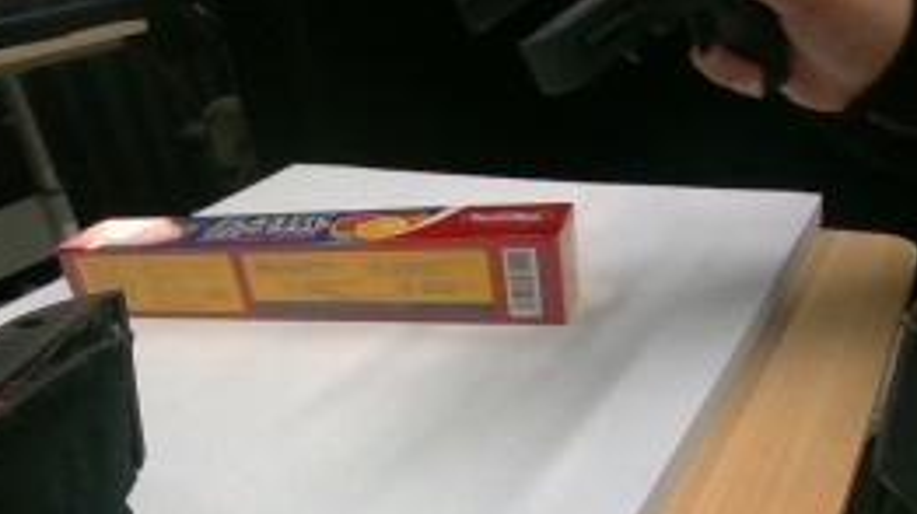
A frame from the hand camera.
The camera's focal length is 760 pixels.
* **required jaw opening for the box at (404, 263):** 6.6 cm
